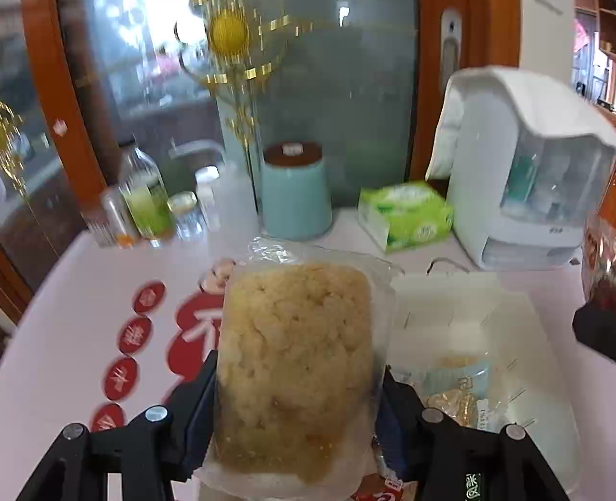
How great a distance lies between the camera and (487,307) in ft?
0.979

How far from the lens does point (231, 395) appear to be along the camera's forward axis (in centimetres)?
8.0

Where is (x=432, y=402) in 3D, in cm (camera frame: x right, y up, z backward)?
(10.7, -12.4, -21.0)

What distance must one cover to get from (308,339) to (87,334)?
40.5cm

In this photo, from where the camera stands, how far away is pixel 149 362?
11.67 inches

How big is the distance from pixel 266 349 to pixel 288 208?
34.8 cm

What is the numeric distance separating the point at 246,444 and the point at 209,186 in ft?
1.307

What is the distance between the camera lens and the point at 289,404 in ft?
0.256

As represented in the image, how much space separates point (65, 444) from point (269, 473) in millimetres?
62

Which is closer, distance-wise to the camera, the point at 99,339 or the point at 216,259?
the point at 99,339

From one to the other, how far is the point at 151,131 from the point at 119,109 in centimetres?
7.7

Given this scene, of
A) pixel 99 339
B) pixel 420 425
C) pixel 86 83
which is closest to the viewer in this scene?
pixel 420 425

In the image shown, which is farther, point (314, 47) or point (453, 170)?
point (453, 170)

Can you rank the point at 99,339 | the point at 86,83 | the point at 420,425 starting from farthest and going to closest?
1. the point at 86,83
2. the point at 99,339
3. the point at 420,425

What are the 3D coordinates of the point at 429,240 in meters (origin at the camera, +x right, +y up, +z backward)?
(0.186, 0.019, -0.427)

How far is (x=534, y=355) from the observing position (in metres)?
0.216

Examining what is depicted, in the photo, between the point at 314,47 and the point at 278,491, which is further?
the point at 314,47

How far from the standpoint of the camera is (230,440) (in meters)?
0.076

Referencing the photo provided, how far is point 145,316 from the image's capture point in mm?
350

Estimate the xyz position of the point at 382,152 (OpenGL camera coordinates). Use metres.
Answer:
(0.132, 0.175, -0.496)

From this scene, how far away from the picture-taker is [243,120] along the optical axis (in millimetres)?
441

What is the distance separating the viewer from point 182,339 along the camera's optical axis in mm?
323

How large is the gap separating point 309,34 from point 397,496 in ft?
1.788
